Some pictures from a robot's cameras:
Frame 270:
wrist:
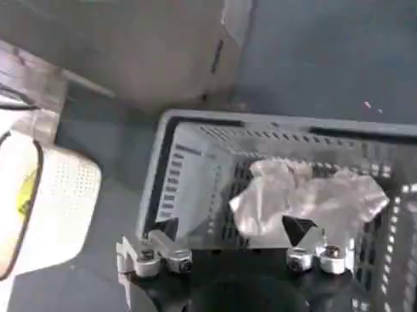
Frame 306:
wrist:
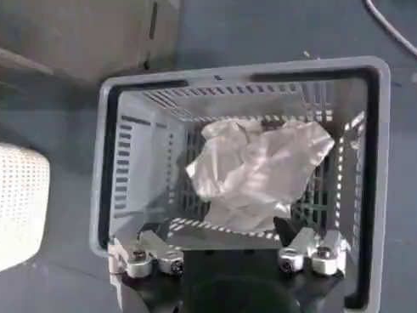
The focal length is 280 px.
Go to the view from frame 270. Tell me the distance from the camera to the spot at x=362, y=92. 54.1 cm from the camera.
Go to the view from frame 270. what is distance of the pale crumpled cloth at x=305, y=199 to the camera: Estimated at 54.2 cm.
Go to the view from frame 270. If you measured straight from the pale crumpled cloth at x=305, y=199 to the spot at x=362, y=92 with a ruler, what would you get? Close to 23.9 cm.
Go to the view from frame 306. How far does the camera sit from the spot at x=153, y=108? About 56.7 cm from the camera.
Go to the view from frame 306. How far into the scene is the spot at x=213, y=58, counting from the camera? Somewhere near 63.8 cm.
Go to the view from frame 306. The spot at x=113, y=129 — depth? Roughly 46.9 cm from the viewpoint.
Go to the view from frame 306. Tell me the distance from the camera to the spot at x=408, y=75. About 48.7 cm from the camera.
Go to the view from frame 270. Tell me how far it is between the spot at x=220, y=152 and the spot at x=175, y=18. The distance is about 28.2 cm.
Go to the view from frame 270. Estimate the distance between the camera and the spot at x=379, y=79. It's roughly 52.8 cm from the lens.
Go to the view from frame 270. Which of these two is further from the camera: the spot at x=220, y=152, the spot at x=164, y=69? That would be the spot at x=220, y=152.
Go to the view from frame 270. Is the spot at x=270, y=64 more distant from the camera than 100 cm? No.
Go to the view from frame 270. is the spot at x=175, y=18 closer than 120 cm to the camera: Yes.
